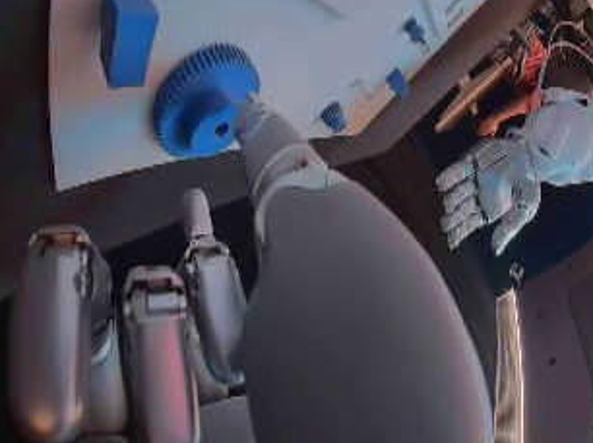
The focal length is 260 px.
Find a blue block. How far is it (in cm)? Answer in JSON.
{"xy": [126, 10], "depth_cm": 5.4}
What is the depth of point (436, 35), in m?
0.229
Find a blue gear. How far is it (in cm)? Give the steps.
Location: (194, 111)
Edge pixels: (176, 154), (229, 47)
Apparent size = √((229 - 176)² + (154 - 47)²) = 119 px
Actual size ≈ 5.5 cm
Distance from the camera = focal length · actual size / apparent size = 260 · 5.5 / 119 = 12.0 cm
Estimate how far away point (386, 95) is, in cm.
31.5
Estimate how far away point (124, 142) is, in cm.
12.5
